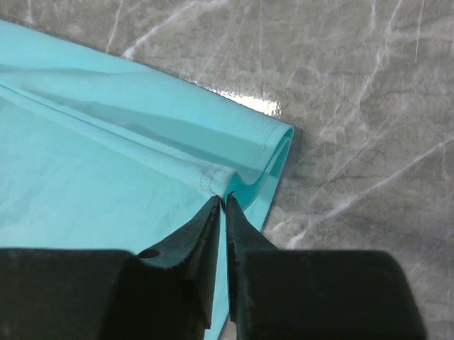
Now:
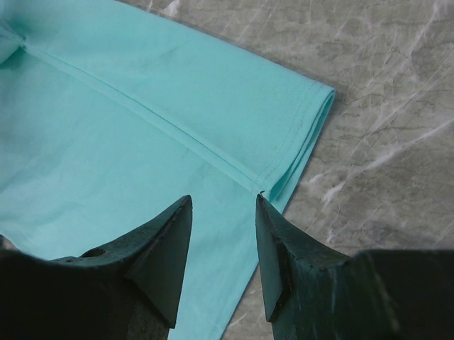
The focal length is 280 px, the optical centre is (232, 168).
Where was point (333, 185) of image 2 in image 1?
[295, 234]
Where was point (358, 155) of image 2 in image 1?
[317, 203]
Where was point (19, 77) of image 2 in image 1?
out of view
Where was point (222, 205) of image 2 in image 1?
hidden
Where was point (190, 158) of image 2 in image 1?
[155, 206]
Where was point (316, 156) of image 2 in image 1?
[276, 204]
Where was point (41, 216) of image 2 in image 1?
hidden
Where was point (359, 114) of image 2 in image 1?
[315, 163]
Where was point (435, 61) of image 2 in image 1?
[383, 111]
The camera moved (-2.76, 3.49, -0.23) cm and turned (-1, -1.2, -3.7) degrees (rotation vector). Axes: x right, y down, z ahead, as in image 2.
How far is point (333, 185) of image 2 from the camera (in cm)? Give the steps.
Match in image 1: (295, 234)
Lens distortion: small
With the camera's turn undone = (295, 234) rotated by (1, 1.2, 3.7) degrees = (297, 233)
Disparity in y = 233 - 185 = 48 px
Pixels from centre = 233 - 168 = 65 px
Depth = (focal length · move down - pixels from centre · move ahead) / disparity = (280 · 3.49 - 65 · (-0.23)) / 48 = (977.2 - (-14.95)) / 48 = 992.15 / 48 = 20.7 cm
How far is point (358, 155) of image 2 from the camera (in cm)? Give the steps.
Match in image 1: (317, 203)
Lens distortion: small
With the camera's turn undone = (317, 203) rotated by (1, 1.2, 3.7) degrees = (321, 204)
Disparity in y = 204 - 155 = 49 px
Pixels from centre = 204 - 168 = 36 px
Depth = (focal length · move down - pixels from centre · move ahead) / disparity = (280 · 3.49 - 36 · (-0.23)) / 49 = (977.2 - (-8.28)) / 49 = 985.48 / 49 = 20.1 cm
